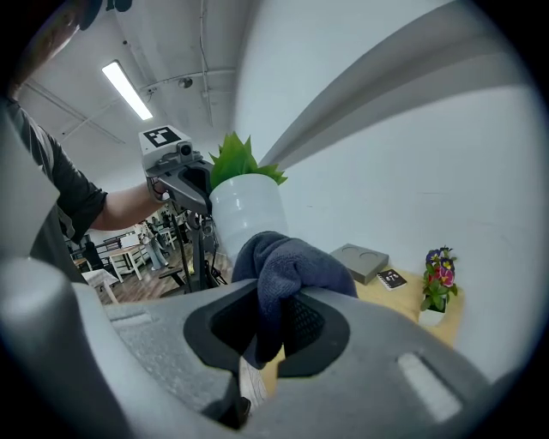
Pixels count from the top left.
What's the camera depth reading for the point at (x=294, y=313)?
0.075m
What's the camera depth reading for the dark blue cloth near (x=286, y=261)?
0.088m
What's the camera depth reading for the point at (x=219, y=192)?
0.149m
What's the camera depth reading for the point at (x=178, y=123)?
2.125m
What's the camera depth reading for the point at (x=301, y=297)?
0.074m
